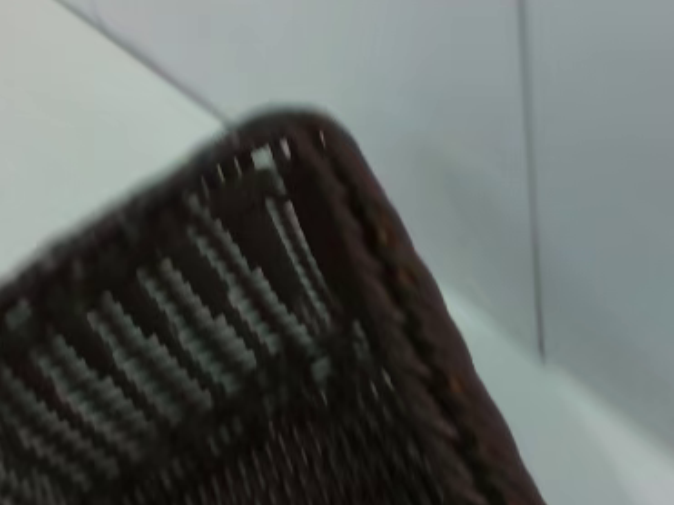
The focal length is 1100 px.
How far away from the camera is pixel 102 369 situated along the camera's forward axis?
0.459 meters

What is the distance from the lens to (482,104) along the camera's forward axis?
1.327 feet

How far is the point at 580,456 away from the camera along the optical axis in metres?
0.447

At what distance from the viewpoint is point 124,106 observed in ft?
2.316

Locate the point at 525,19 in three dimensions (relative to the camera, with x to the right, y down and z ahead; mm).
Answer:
(61, -75, 356)

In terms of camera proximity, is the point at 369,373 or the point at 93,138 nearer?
the point at 369,373

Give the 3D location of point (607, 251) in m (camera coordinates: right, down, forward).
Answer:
(0.095, 0.000, 0.386)

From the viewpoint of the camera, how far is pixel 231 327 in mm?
478

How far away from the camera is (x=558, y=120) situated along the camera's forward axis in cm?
36.9

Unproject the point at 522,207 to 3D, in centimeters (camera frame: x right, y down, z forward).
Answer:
(7.0, -1.7, 41.8)

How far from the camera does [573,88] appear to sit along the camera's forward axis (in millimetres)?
353

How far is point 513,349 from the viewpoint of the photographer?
0.482 meters

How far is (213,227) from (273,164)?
38 mm

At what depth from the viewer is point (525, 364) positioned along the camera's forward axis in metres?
0.476

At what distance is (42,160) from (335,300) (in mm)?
273

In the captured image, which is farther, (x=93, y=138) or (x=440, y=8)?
(x=93, y=138)

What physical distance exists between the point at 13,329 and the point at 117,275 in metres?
0.045

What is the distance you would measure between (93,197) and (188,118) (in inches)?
3.32

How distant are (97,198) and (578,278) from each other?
32.0cm

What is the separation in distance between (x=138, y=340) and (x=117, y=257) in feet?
0.136
